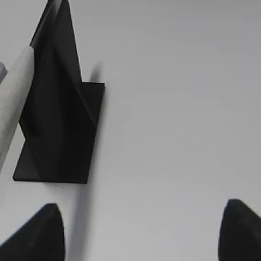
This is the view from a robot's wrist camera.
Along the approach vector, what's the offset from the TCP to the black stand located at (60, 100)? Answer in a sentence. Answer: The gripper's remaining advance to be level with the black stand located at (60, 100) is 0.257 m.
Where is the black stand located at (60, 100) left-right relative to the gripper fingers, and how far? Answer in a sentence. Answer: To line the gripper up with the black stand located at (60, 100), it needs to move 0.078 m to the left.
